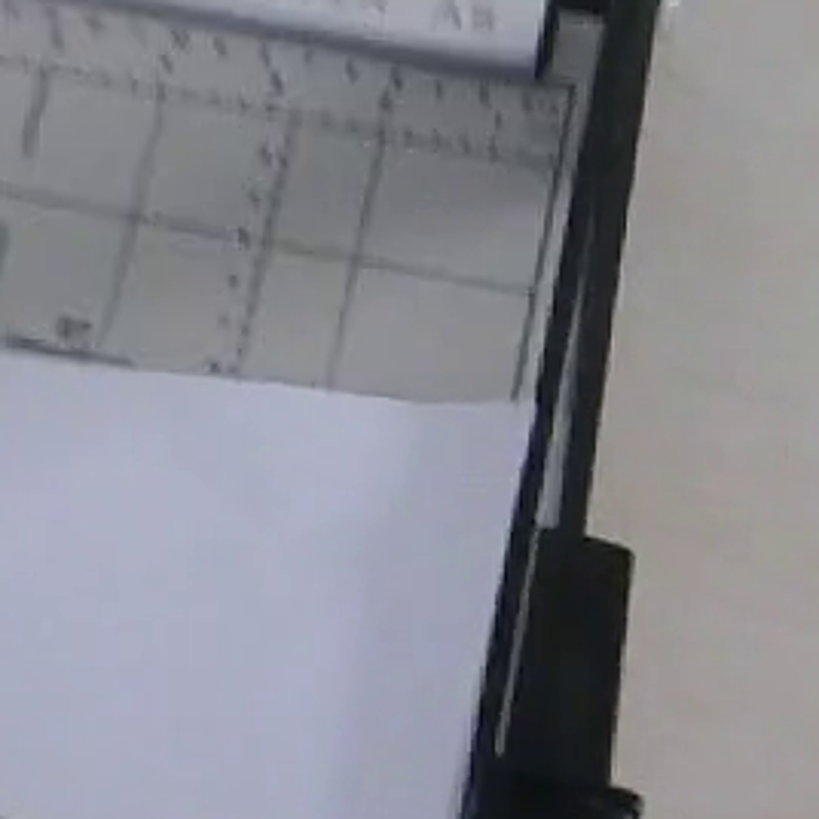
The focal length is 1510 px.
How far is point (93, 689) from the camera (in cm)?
30.7
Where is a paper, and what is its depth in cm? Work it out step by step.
Location: (163, 618)
Edges: (19, 816), (99, 368)
Size in pixels = sqrt((99 - 19)**2 + (816 - 368)**2) = 455 px
True size ~ 9.5 cm
Distance from the camera = focal length * true size / size in pixels = 1510 * 9.5 / 455 = 31.5 cm
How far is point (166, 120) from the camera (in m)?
0.338
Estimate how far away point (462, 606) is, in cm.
30.6
